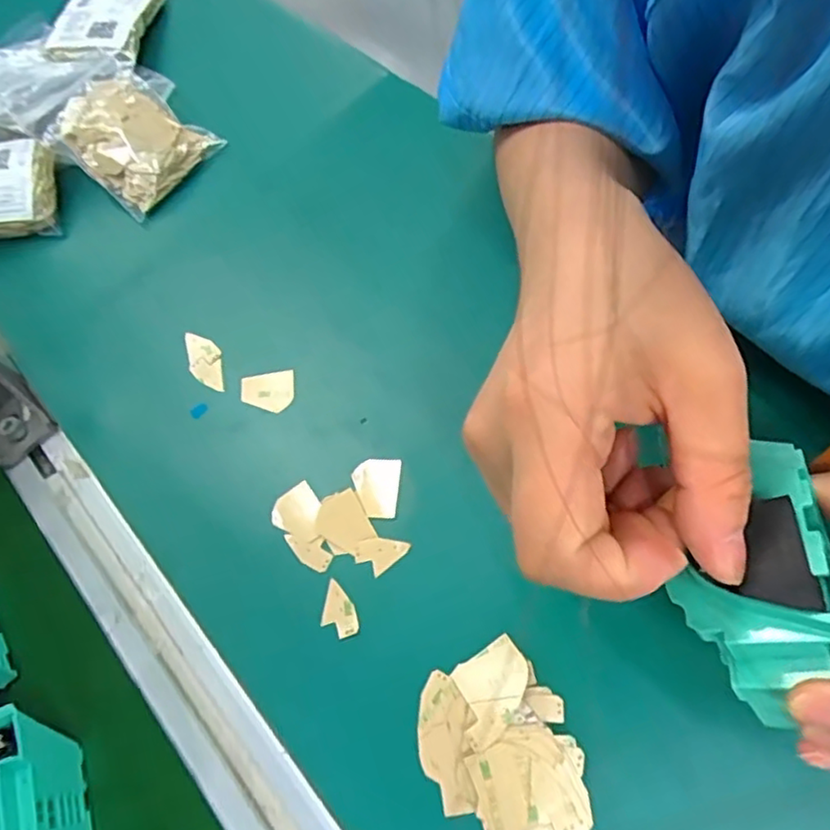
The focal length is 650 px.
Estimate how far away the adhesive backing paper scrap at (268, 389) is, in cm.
35.2
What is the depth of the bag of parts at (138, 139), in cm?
42.9
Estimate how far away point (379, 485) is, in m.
0.32
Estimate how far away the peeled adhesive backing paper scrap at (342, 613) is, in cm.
29.7
